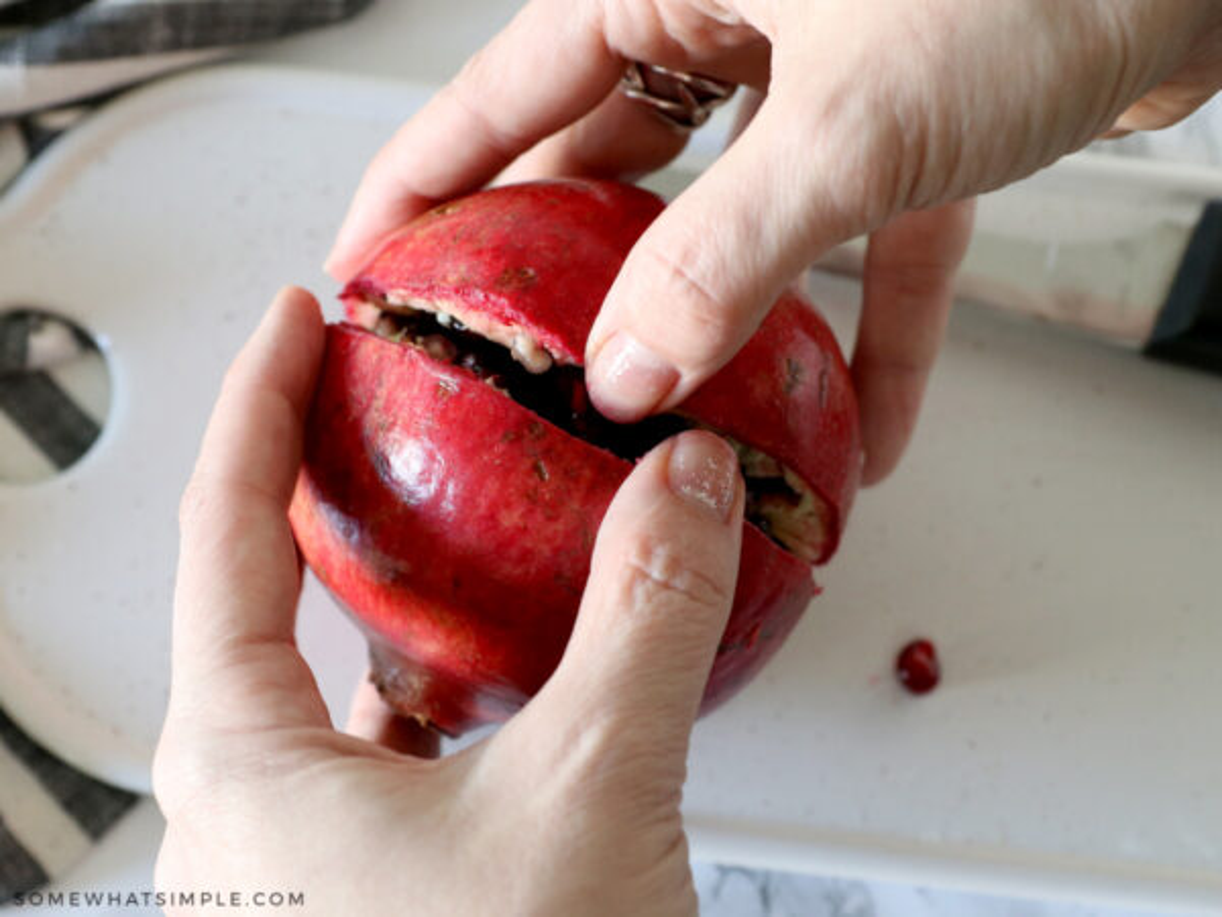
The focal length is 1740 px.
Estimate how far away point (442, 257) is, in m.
0.27
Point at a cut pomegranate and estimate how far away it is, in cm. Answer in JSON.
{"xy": [530, 451], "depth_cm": 25.0}
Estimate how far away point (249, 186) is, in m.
0.37
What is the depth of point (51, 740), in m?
0.33
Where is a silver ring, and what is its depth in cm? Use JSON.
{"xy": [675, 92], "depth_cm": 32.7}
